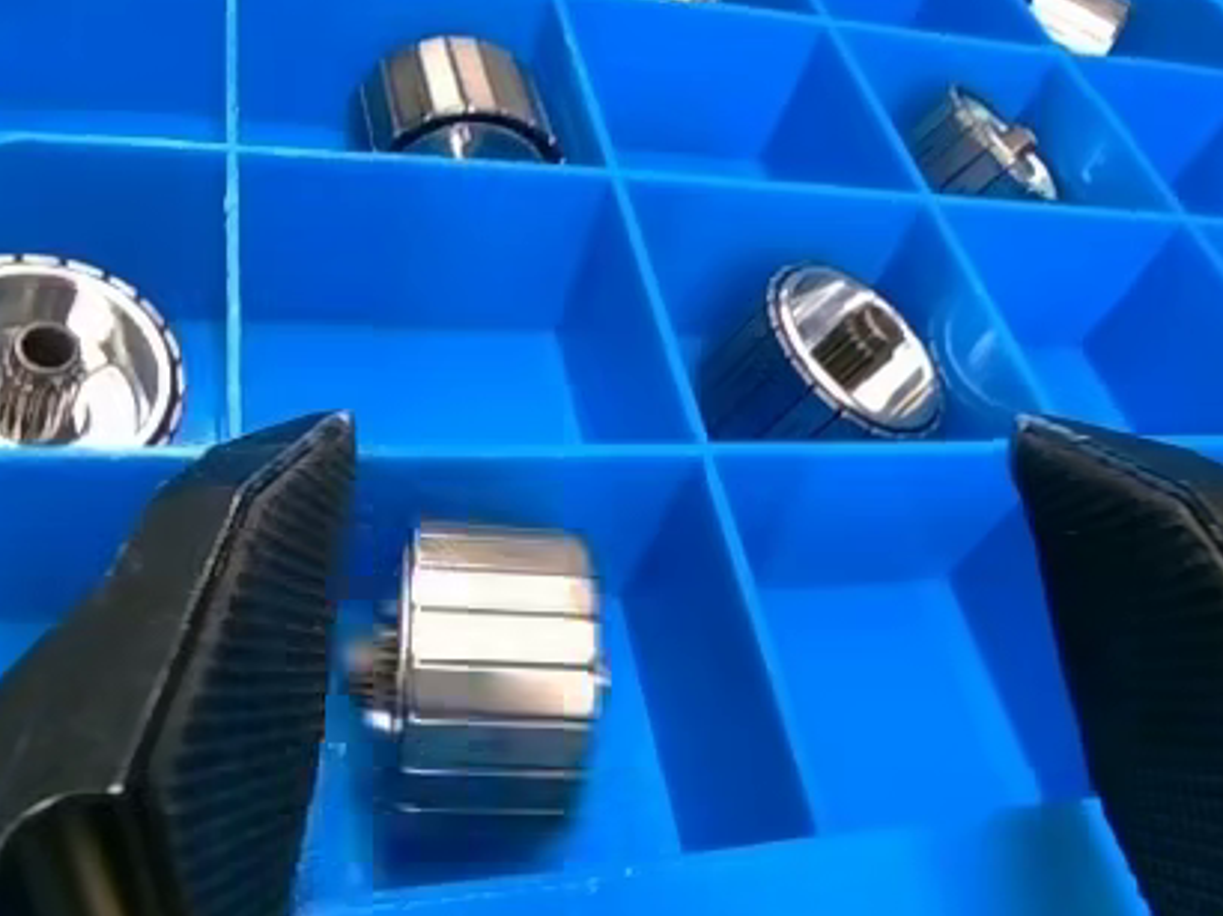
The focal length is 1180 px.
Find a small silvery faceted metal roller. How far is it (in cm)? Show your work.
Pixel: (824, 359)
Edges: (711, 353), (929, 353)
Size in the image = 929 - 711 = 218 px
Actual size ≈ 3.3 cm
Depth = focal length × actual size / size in the image = 1180 × 3.3 / 218 = 17.9 cm
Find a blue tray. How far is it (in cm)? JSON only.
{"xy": [839, 842], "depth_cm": 9.7}
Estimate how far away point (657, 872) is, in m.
0.092
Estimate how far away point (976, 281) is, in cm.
18.3
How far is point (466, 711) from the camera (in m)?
0.121
